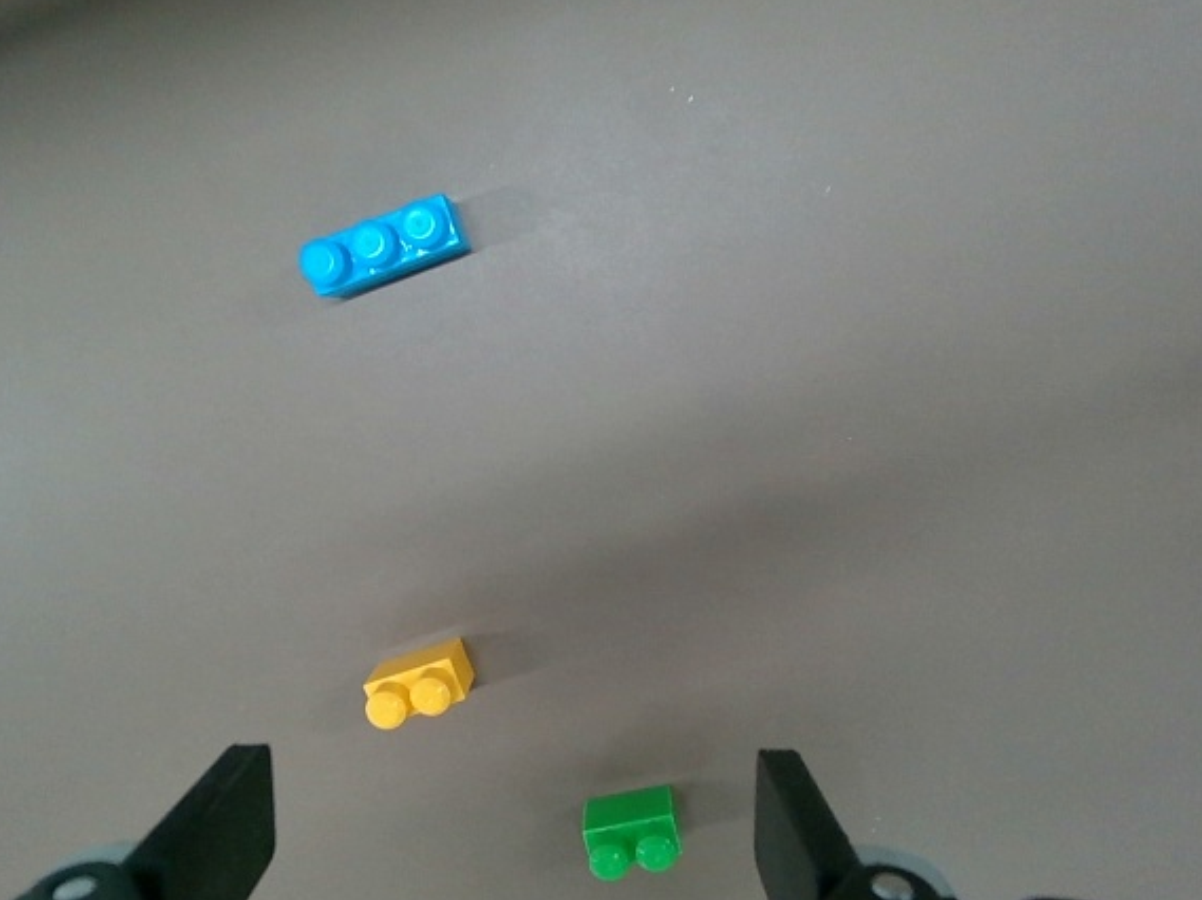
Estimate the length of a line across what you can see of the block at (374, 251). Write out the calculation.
Physical size ≈ 9.6 cm
Edges: (306, 278), (458, 220)
Size in pixels = √((458 - 306)² + (278 - 220)²) = 163 px
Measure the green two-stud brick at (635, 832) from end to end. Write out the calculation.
Physical size ≈ 6.4 cm
Edges: (584, 842), (677, 825)
Size in pixels = √((677 - 584)² + (842 - 825)²) = 95 px
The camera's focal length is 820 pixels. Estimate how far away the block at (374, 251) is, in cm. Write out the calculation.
Distance from the camera = focal length × physical size / size in pixels = 820 × 9.6 / 163 = 48.3 cm
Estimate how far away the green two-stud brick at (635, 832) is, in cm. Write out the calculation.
Distance from the camera = focal length × physical size / size in pixels = 820 × 6.4 / 95 = 55.2 cm
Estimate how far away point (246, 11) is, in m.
0.512
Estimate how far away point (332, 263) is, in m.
0.481
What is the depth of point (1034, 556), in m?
0.540
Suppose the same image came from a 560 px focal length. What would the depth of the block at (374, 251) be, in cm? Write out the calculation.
Distance from the camera = focal length × physical size / size in pixels = 560 × 9.6 / 163 = 33.0 cm
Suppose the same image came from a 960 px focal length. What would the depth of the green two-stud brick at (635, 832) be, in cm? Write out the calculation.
Distance from the camera = focal length × physical size / size in pixels = 960 × 6.4 / 95 = 64.7 cm
